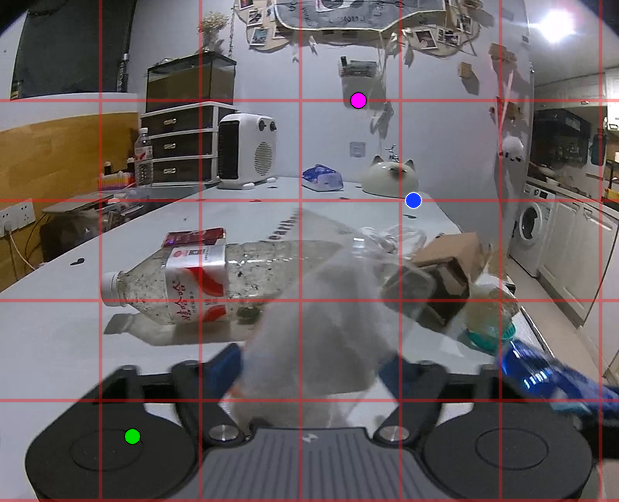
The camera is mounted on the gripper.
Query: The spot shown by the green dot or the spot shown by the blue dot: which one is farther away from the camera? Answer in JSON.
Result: {"estimate": "spot shown by the blue dot"}
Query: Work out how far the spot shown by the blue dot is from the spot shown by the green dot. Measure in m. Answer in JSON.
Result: {"estimate_m": 0.867}
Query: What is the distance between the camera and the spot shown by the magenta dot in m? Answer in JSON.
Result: {"estimate_m": 0.865}
